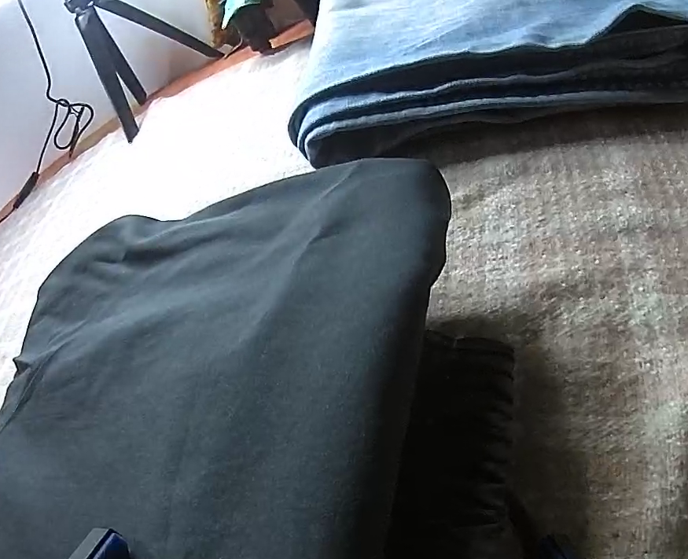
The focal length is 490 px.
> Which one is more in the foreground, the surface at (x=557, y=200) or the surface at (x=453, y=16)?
The surface at (x=557, y=200)
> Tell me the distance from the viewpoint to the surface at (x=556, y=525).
0.102 metres
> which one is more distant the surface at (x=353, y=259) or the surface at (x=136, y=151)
The surface at (x=136, y=151)
